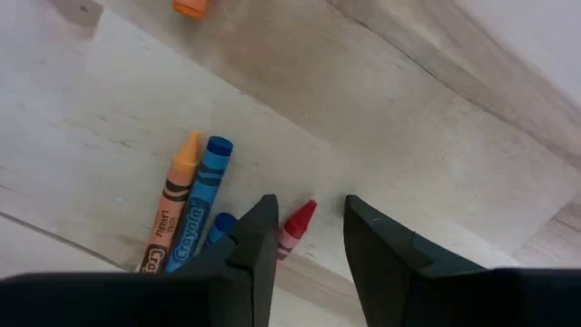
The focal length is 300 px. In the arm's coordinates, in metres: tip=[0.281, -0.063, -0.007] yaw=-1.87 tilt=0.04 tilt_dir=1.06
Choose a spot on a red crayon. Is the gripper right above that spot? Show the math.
Red crayon: at (296, 227)
Spot straight below the gripper: (319, 206)
Gap right in the image ≈ -0.009 m
Gap up in the image ≈ -0.008 m
Image right, in the arm's axes = (cos(yaw), sin(yaw)) = (cos(-1.87), sin(-1.87)) = (-0.295, -0.956)
Image up, in the arm's axes = (-sin(yaw), cos(yaw)) = (0.956, -0.295)
Move = gap right × image right + gap up × image up = -0.009 × (-0.295, -0.956) + (-0.008) × (0.956, -0.295) = (-0.005, 0.011) m
Target = tip + move = (0.281, -0.063) + (-0.005, 0.011) = (0.276, -0.052) m
Length of the move = √((-0.005)² + 0.011²) = 0.012 m
Lined up (within 0.02 m)? 0.012 < 0.02, so yes
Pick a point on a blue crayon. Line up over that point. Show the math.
Blue crayon: at (198, 210)
Spot straight below the gripper: (319, 206)
Gap right in the image ≈ -0.045 m
Gap up in the image ≈ 0.002 m
Image right, in the arm's axes = (cos(yaw), sin(yaw)) = (cos(-1.87), sin(-1.87)) = (-0.295, -0.956)
Image up, in the arm's axes = (-sin(yaw), cos(yaw)) = (0.956, -0.295)
Move = gap right × image right + gap up × image up = -0.045 × (-0.295, -0.956) + 0.002 × (0.956, -0.295) = (0.015, 0.042) m
Target = tip + move = (0.281, -0.063) + (0.015, 0.042) = (0.296, -0.021) m
Length of the move = √(0.015² + 0.042²) = 0.045 m
Lined up to begin with (within 0.02 m)? 0.045 ≥ 0.02, so no
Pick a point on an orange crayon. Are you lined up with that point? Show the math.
Orange crayon: at (176, 194)
Spot straight below the gripper: (319, 206)
Gap right in the image ≈ -0.052 m
Gap up in the image ≈ 0.007 m
Image right, in the arm's axes = (cos(yaw), sin(yaw)) = (cos(-1.87), sin(-1.87)) = (-0.295, -0.956)
Image up, in the arm's axes = (-sin(yaw), cos(yaw)) = (0.956, -0.295)
Move = gap right × image right + gap up × image up = -0.052 × (-0.295, -0.956) + 0.007 × (0.956, -0.295) = (0.022, 0.048) m
Target = tip + move = (0.281, -0.063) + (0.022, 0.048) = (0.303, -0.015) m
Length of the move = √(0.022² + 0.048²) = 0.053 m
Lined up (within 0.02 m)? 0.053 ≥ 0.02, so no
